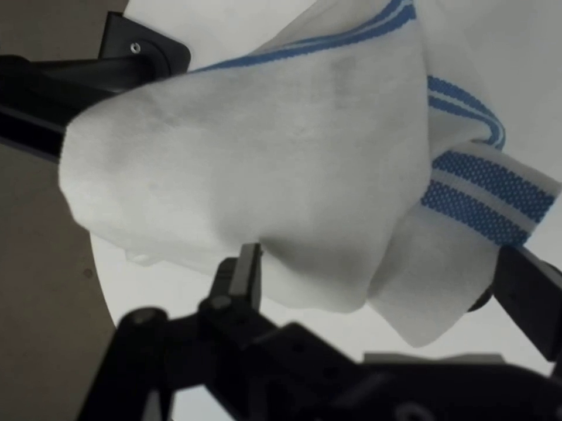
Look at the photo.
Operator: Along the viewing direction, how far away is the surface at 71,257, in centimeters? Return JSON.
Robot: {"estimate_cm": 158.7}
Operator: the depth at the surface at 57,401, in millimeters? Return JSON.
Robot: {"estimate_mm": 1872}
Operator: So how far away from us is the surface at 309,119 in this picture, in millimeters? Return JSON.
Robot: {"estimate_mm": 162}
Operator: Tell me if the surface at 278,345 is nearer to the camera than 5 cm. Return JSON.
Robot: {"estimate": false}
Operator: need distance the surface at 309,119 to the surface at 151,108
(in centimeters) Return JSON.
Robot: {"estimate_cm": 6.6}
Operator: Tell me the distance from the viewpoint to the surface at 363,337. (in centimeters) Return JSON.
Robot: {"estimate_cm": 49.9}
